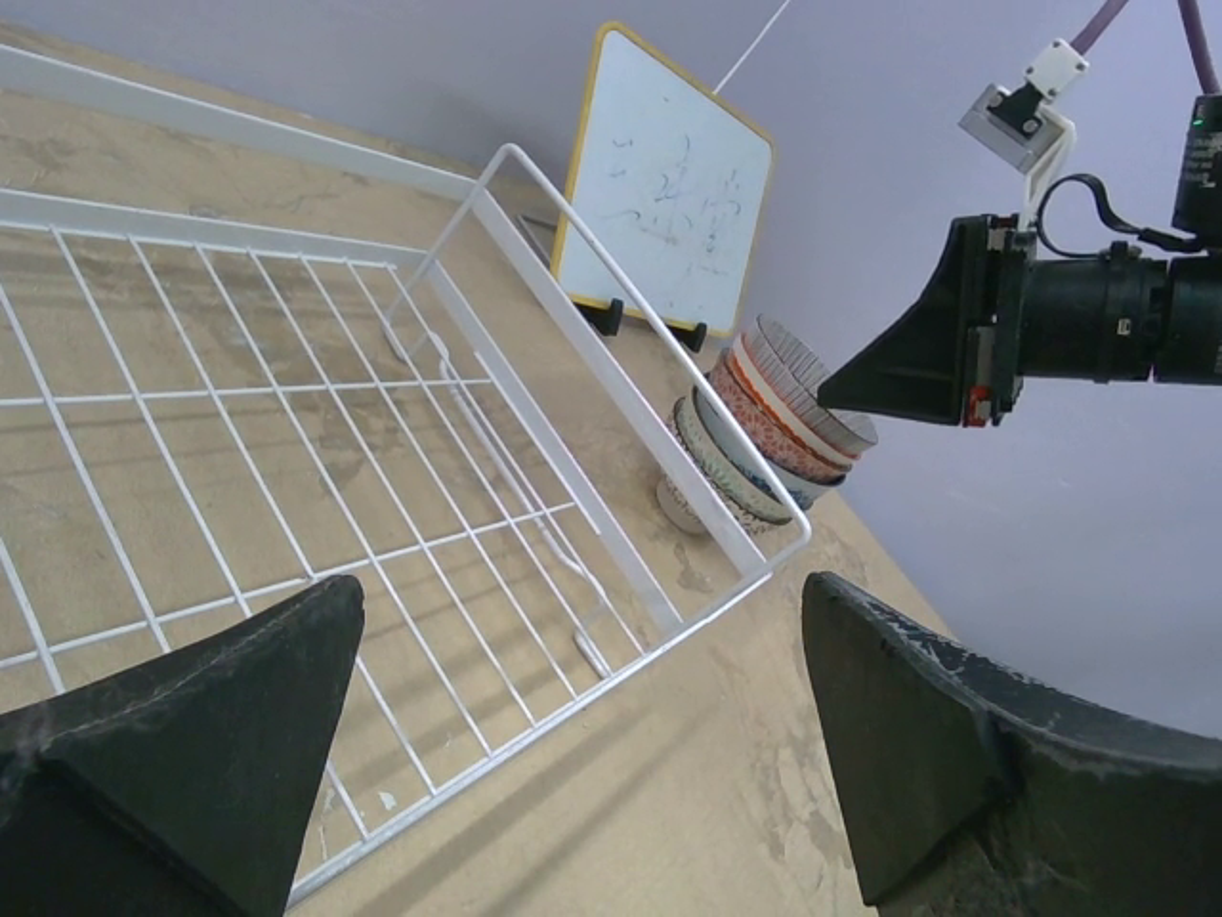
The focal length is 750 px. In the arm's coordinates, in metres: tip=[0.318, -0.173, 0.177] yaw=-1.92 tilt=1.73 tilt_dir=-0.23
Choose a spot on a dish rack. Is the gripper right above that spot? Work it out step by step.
Dish rack: pixel (384, 297)
Going straight down, the gripper lands at: (269, 894)
Offset right in the image ≈ -0.059 m (as if seen from straight overhead; perspective puts the point's pixel right of the landing spot)
Offset up in the image ≈ 0.345 m
Image right, in the arm's axes = (cos(yaw), sin(yaw)) = (cos(-1.92), sin(-1.92)) = (-0.342, -0.940)
Image up, in the arm's axes = (-sin(yaw), cos(yaw)) = (0.940, -0.342)
Move = offset right · image right + offset up · image up = -0.059 · (-0.342, -0.940) + 0.345 · (0.940, -0.342) = (0.344, -0.063) m
Goal = tip + move = (0.318, -0.173) + (0.344, -0.063) = (0.662, -0.236) m
Distance to move = √(0.344² + (-0.063)²) = 0.350 m
Lined up (within 0.02 m)? 0.350 ≥ 0.02, so no
